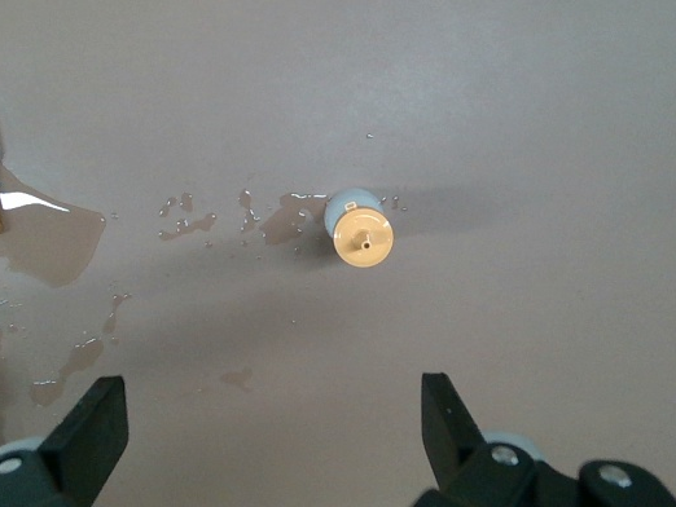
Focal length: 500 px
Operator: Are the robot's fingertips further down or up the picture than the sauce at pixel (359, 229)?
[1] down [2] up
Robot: 1
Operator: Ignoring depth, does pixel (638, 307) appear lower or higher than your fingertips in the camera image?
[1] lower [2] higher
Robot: 2
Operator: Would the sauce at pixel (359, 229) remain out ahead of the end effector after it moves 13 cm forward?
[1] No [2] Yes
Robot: 2
